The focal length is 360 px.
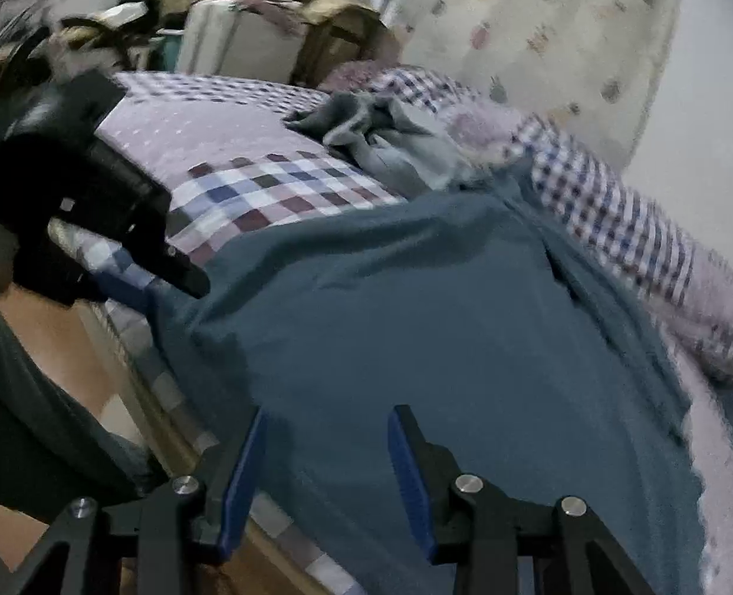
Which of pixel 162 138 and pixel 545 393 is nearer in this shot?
pixel 545 393

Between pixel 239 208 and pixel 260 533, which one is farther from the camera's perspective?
pixel 239 208

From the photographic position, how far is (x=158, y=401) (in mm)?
196

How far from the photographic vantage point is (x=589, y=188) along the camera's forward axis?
2.658 feet

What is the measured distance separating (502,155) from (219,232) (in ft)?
2.83

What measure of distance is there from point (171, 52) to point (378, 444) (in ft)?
5.51

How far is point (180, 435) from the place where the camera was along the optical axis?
0.19 meters

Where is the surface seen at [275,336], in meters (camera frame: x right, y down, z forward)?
(-0.054, 0.023, 0.212)

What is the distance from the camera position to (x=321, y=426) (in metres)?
0.18

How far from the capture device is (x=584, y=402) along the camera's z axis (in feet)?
0.82

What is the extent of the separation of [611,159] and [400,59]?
1.00 m

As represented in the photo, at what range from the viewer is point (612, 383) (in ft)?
0.96

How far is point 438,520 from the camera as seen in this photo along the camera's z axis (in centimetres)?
6.6

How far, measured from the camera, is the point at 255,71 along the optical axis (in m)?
1.16

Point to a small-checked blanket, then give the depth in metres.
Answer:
[630,231], 0.775 metres

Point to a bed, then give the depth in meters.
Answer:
[228, 113], 0.456 meters

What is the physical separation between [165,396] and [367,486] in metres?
0.14

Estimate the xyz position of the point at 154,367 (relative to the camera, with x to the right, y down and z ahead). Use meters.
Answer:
(-0.138, 0.045, 0.205)

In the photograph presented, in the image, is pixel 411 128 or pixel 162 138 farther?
pixel 411 128

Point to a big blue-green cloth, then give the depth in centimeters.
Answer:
(452,325), 25.4 centimeters
